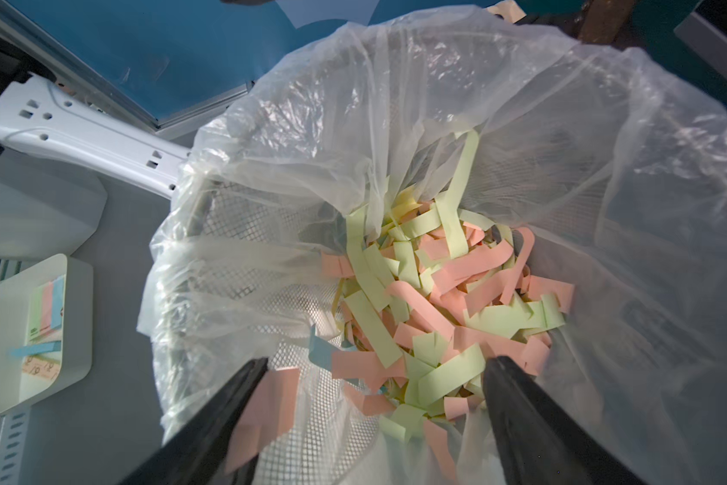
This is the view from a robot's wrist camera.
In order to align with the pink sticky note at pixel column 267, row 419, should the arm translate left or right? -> left
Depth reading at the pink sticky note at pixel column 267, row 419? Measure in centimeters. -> 8.4cm
